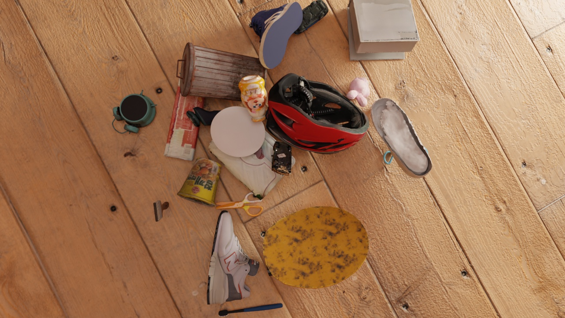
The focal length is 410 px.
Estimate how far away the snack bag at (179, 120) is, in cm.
107.7
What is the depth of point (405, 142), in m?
1.057
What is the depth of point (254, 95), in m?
0.947
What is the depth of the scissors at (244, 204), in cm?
107.9
